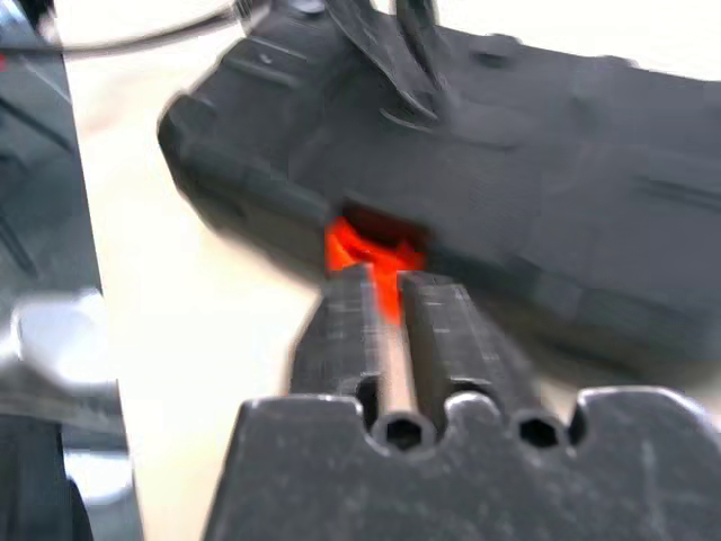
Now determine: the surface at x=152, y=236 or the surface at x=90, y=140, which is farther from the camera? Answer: The surface at x=90, y=140 is further away.
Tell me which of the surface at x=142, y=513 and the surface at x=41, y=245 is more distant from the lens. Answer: The surface at x=41, y=245 is farther.
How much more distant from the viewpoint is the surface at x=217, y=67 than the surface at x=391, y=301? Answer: Looks like 37 millimetres.
